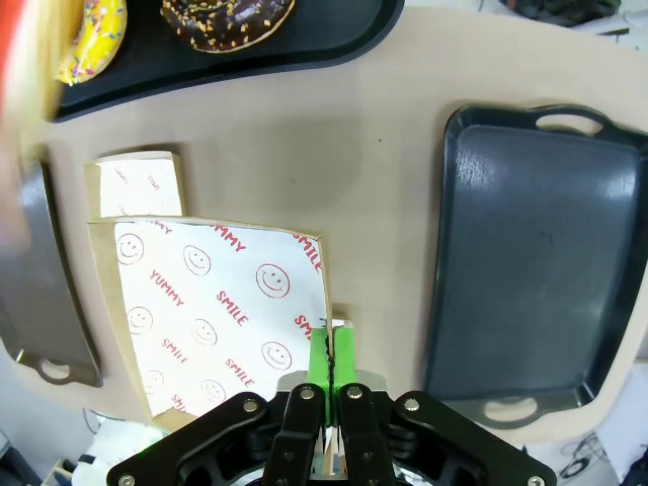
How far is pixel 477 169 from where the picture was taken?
1.125 feet

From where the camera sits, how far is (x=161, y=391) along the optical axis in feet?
0.65

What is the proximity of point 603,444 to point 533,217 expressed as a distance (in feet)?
6.53

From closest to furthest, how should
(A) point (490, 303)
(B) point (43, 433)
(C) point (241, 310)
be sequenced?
(C) point (241, 310), (A) point (490, 303), (B) point (43, 433)

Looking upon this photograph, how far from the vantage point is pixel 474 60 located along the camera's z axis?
30.8cm

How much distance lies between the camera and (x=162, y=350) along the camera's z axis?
0.612 ft

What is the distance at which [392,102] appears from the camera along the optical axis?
33.4 centimetres

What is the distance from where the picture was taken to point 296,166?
36.7 cm

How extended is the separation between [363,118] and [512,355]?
343 mm

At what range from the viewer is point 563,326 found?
0.40 m

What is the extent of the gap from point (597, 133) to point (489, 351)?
0.29 m

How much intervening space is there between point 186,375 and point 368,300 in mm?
258

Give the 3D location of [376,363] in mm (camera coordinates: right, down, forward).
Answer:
(65, 143, 448)

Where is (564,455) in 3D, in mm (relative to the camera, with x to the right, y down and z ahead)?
(1455, 1239, 1647)

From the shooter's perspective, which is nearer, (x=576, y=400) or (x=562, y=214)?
(x=562, y=214)

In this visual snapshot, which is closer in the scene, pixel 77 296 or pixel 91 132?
pixel 91 132

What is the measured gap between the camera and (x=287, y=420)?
0.11 m

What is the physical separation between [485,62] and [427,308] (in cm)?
27.7

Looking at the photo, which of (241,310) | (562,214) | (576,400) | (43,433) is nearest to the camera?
(241,310)

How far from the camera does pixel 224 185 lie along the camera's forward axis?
0.38 meters

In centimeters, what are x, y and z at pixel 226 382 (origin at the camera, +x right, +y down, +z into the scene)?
(-5.4, 7.2, 18.9)

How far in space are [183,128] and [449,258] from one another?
318 millimetres

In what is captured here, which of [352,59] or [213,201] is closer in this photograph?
[352,59]
